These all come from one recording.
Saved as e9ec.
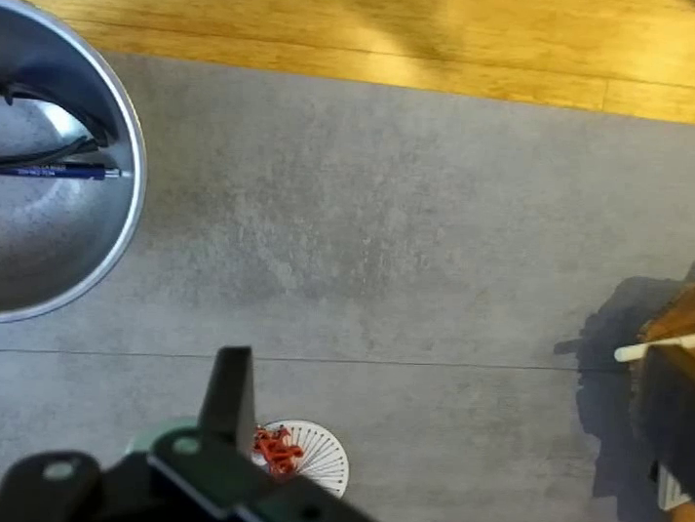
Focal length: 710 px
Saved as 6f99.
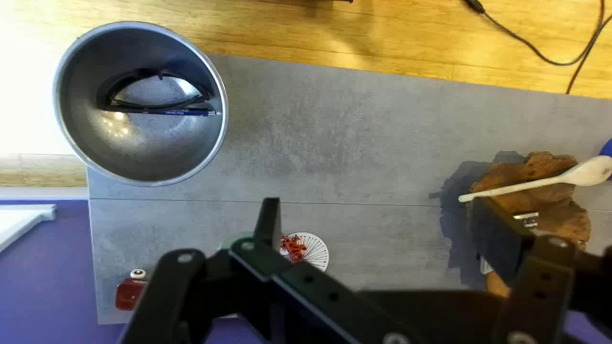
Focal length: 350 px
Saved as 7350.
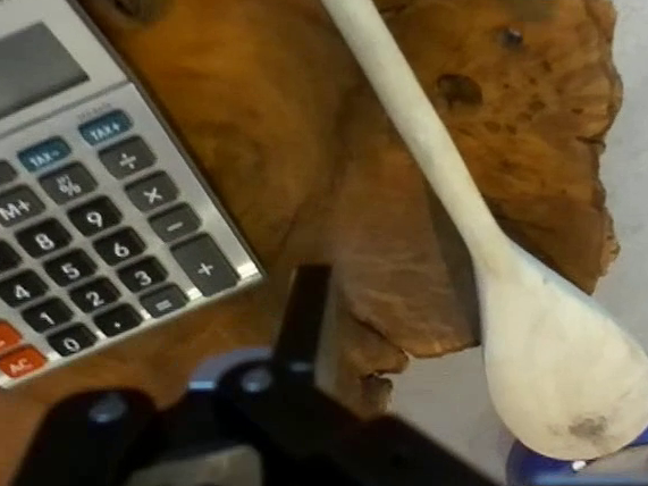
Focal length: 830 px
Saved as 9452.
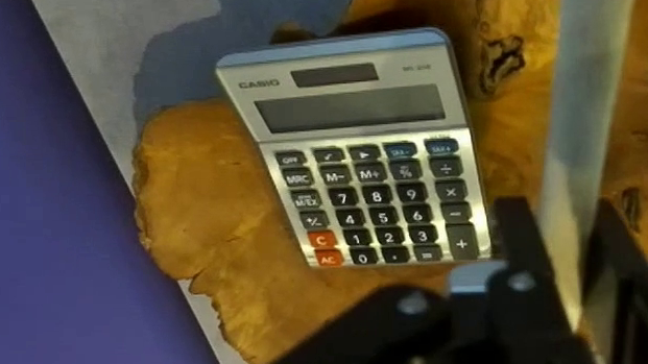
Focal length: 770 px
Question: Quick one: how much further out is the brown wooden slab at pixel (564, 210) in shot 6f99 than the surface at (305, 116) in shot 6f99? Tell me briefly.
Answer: That's about 13.7 centimeters.

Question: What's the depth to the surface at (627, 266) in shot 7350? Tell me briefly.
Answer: The depth is 33.0 centimeters.

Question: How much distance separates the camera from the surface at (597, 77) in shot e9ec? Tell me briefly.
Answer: Close to 141.3 centimeters.

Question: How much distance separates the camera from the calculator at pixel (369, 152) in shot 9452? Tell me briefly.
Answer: About 33.7 centimeters from the camera.

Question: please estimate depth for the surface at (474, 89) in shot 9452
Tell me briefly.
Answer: Its depth is about 31.5 centimeters.

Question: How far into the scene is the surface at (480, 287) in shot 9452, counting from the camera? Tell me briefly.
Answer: 13.5 centimeters or so.

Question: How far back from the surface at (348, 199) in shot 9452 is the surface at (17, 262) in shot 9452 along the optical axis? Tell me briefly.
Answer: Approximately 6.6 centimeters.

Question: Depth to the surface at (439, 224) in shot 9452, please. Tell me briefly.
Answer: Roughly 36.2 centimeters.

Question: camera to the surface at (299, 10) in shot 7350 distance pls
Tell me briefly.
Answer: Estimated at 24.0 centimeters.

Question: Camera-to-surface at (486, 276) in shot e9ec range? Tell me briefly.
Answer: I'd estimate 60.9 centimeters.

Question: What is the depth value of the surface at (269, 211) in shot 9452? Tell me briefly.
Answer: 39.7 centimeters or so.

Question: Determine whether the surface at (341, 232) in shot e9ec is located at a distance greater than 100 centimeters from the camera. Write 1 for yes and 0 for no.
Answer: 0

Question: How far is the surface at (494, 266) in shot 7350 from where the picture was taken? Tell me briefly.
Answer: Its depth is about 24.8 centimeters.

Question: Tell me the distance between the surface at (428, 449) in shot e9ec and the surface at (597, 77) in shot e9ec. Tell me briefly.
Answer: It's about 101.5 centimeters.

